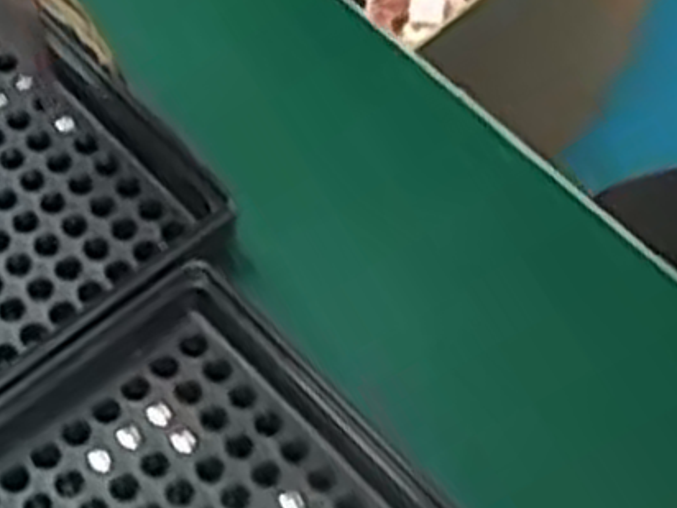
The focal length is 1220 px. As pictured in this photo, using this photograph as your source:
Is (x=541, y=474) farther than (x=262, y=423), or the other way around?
(x=541, y=474)

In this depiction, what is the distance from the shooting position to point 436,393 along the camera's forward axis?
25.0 cm

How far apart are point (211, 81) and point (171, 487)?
4.05 inches

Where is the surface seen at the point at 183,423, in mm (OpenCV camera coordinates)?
(-24, 26, 187)

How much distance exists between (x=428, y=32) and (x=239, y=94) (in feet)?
1.72

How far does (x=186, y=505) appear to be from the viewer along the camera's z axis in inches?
7.08

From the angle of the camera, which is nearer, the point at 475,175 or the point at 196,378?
the point at 196,378

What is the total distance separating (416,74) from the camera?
258 millimetres

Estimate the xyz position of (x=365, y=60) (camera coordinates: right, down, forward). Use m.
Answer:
(0.005, -0.040, 0.258)

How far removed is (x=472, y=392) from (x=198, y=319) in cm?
7.3

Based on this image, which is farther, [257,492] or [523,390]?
[523,390]

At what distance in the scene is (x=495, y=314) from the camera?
25.3cm

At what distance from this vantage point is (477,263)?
10.05 inches

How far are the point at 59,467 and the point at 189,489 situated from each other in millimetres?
20

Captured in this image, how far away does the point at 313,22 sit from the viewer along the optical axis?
256 millimetres

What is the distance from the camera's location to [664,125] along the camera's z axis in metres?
1.12

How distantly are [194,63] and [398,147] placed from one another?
1.79 inches

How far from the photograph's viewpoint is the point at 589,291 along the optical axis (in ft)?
0.82

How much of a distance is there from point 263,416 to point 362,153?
0.279ft

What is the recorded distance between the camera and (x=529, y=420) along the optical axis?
24.4 centimetres

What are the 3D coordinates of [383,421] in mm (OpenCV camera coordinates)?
(9, 34, 250)
